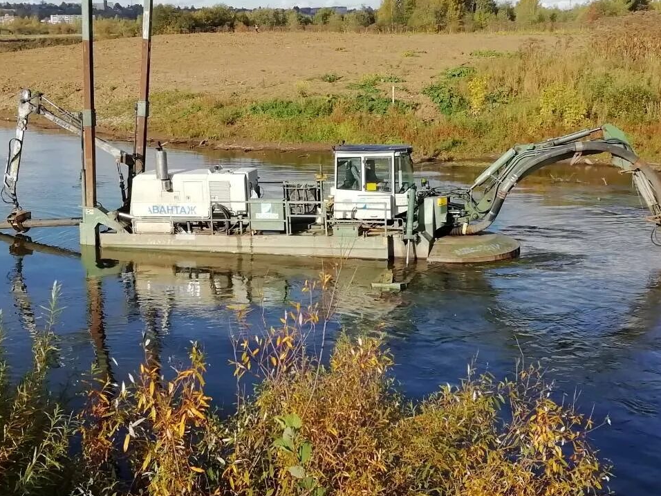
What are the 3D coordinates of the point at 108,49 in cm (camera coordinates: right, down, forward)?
(-1855, -1661, 7020)

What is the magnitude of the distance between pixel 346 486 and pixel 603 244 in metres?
18.7

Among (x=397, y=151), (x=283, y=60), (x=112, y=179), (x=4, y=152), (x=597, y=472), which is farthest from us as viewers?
(x=283, y=60)

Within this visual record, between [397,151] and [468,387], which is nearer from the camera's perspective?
[468,387]

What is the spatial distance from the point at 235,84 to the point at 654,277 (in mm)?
35159

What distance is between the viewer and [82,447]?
326 inches

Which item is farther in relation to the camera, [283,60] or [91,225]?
[283,60]

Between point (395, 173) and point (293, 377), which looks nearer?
point (293, 377)

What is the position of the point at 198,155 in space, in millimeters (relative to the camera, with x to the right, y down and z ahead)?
(-6074, -4251, 38750)

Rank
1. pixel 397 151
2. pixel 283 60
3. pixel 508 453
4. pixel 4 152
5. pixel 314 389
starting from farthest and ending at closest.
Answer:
pixel 283 60 → pixel 4 152 → pixel 397 151 → pixel 508 453 → pixel 314 389

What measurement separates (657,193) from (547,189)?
11.5 metres

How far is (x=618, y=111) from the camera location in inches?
1504

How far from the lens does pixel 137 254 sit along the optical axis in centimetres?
2276

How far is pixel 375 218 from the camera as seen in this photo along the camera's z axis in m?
21.6

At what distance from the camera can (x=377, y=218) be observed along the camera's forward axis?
21584 mm

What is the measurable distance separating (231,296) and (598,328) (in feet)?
26.1

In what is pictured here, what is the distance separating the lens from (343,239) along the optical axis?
21500 mm

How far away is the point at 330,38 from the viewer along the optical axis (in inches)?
2909

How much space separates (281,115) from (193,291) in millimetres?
25110

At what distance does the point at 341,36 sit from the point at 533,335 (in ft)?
204

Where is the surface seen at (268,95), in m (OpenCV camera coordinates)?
(-3.48, -8.56, 47.59)

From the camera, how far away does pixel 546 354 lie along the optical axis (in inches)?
623

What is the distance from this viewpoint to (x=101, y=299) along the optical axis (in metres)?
19.2
